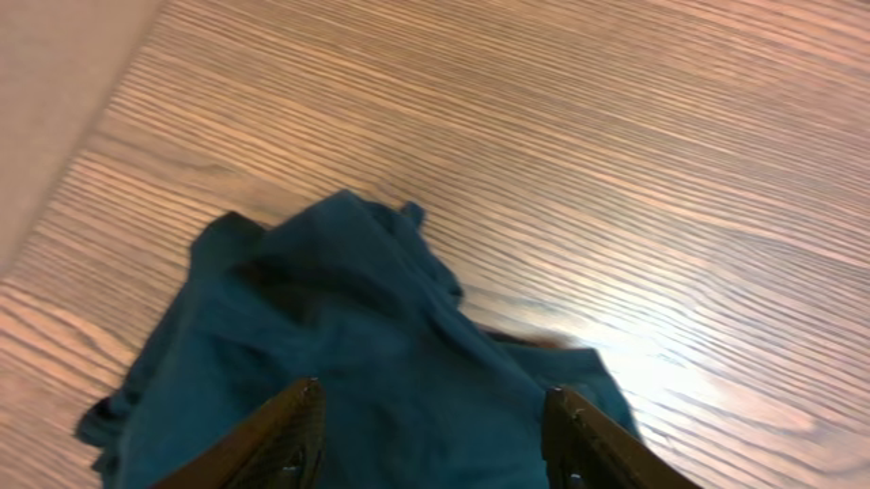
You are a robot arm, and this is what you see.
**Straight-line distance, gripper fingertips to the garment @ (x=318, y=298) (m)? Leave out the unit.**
0.131

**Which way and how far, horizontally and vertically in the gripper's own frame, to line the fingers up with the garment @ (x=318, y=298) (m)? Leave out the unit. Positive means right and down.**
-0.056, 0.045

